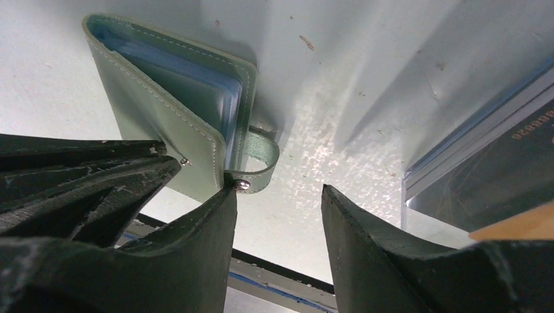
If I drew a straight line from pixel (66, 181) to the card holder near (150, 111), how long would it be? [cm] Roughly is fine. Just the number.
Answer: 4
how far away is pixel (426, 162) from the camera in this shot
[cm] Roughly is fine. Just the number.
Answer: 13
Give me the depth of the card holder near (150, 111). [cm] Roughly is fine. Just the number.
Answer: 13
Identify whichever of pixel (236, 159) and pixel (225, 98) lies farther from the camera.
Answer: pixel (236, 159)
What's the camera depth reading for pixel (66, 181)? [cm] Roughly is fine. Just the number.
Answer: 10
